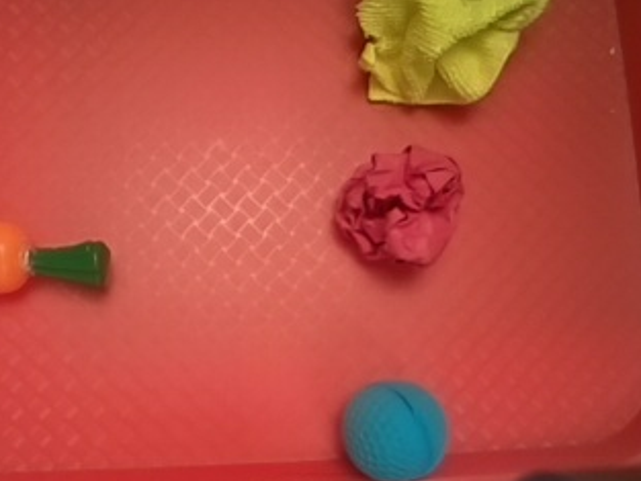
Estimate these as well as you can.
Question: Locate the tray and estimate the distance from the camera (inches). If something is missing from the image, reply not visible.
Answer: (199, 467), 10 inches

Question: How far back from the lens is the surface at (17, 197)? Give it in inches. Round it.
Answer: 11 inches, roughly.

Question: How far are the surface at (52, 471) and the crumpled red cloth at (400, 209) from each other? Give it in inches. Round it. If something is missing from the image, reply not visible.
Answer: My estimate is 7 inches.

Question: how far away is the blue ball at (396, 428) from the surface at (175, 328)
Give it in inches. Round it. If something is missing from the image, reply not visible.
Answer: Straight line: 4 inches.

Question: In this picture, how far from the camera is the surface at (535, 201)? Give it in inches. Round it.
Answer: Maybe 12 inches.

Question: Please tell me the depth of the crumpled yellow cloth as seen from the camera. Give it in inches. Round it. If something is missing from the image, reply not visible.
Answer: Around 11 inches.

